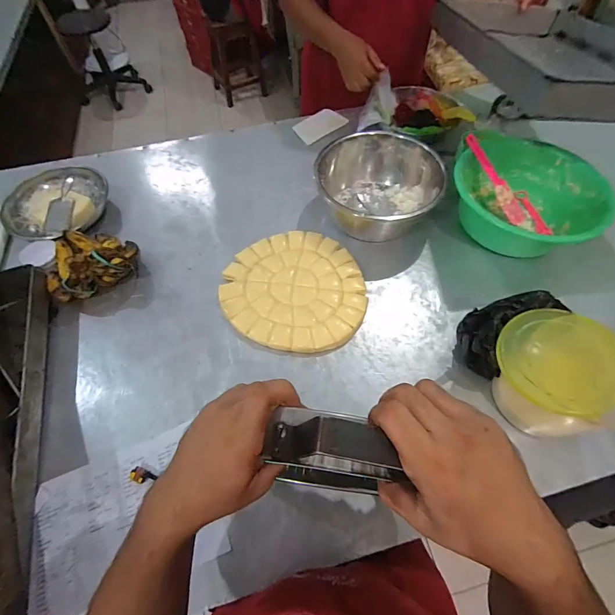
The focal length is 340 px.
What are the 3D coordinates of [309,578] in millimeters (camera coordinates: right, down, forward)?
(2, 292, 361)

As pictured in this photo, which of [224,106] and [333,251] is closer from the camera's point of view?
[333,251]

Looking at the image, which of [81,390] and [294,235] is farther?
[294,235]

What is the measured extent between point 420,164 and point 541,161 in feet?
0.957

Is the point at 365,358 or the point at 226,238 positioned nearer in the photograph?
the point at 365,358

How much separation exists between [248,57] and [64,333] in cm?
223.0

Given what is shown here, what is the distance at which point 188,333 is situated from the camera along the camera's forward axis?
67.3 cm

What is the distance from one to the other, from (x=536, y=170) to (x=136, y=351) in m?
0.964

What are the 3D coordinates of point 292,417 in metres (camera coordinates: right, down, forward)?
(-0.014, 0.097, 0.296)

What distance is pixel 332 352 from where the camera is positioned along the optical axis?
0.650m

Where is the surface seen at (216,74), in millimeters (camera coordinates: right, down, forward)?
(-597, -1531, 2200)

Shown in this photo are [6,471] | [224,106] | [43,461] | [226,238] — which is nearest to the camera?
[6,471]

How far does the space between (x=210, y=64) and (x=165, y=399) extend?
2.399m

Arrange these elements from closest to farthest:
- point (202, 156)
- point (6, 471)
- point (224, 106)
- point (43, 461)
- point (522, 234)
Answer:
point (6, 471) → point (43, 461) → point (522, 234) → point (202, 156) → point (224, 106)

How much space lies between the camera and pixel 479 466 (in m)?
0.222

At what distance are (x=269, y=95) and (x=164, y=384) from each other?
7.882 ft

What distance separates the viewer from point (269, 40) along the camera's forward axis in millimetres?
2119

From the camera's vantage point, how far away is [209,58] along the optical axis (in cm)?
218.0

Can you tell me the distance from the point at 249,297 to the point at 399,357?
325mm

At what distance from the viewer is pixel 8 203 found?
2.560 feet

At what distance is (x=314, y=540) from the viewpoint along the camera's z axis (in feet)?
1.694

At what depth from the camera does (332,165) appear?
29.29 inches

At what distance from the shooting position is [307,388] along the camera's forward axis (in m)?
0.615
